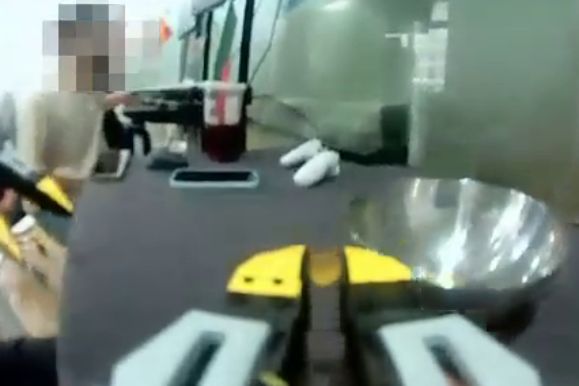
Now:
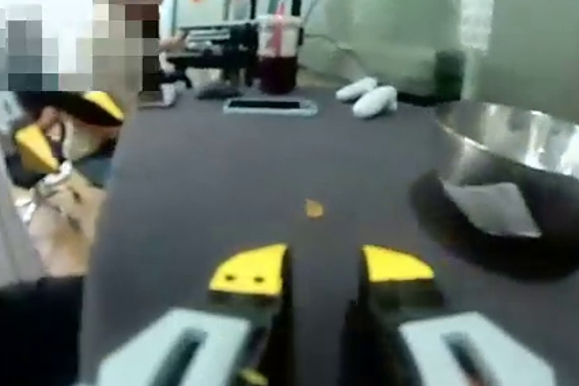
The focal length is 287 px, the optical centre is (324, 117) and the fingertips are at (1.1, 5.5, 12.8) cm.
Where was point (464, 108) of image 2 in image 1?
[385, 191]
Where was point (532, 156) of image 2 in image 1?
[459, 233]
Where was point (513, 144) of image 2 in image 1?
[439, 222]
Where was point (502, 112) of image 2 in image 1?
[426, 188]
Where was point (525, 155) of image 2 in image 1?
[453, 232]
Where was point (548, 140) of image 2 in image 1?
[477, 214]
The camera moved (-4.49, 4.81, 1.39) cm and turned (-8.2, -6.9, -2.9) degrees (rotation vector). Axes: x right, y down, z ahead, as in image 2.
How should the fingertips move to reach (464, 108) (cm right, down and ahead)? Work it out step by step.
In image 1: (385, 191)
Lens distortion: too large to triangulate
Estimated depth: about 26.3 cm
Right of the camera: about 14.0 cm
Down from the camera: about -0.9 cm
From the fingertips = (right, down, depth) - fingertips = (14.0, -0.9, 26.3) - (1.1, 5.5, 12.8) = (12.9, -6.4, 13.5) cm
Is that point where the fingertips would close? no
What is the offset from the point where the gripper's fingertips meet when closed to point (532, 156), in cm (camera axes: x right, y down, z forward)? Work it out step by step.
In image 1: (459, 233)
Lens distortion: too large to triangulate
Estimated depth: about 22.6 cm
Right of the camera: about 20.4 cm
Down from the camera: about 3.9 cm
From the fingertips = (right, down, depth) - fingertips = (20.4, 3.9, 22.6) - (1.1, 5.5, 12.8) = (19.3, -1.6, 9.8) cm
Is that point where the fingertips would close? no
